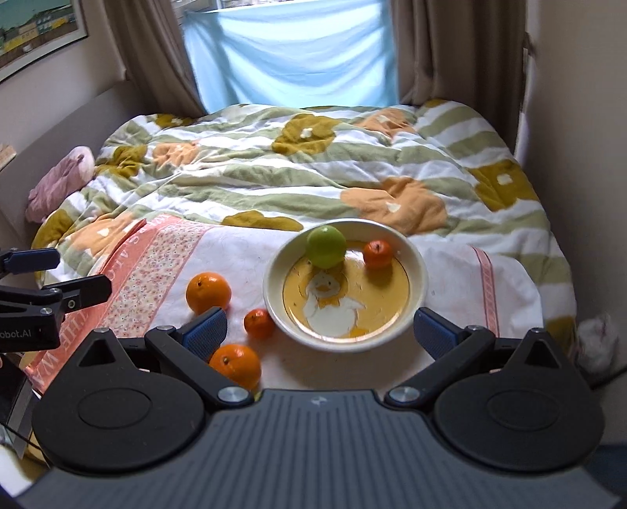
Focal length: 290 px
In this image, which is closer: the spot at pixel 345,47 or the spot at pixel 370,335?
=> The spot at pixel 370,335 is in front.
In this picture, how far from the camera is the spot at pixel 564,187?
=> It's roughly 29.5 inches from the lens.
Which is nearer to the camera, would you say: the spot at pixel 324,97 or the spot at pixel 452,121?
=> The spot at pixel 452,121 is in front.
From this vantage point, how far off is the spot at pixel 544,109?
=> Around 31.8 inches.
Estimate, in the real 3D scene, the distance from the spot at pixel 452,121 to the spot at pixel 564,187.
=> I get 19.4 inches.
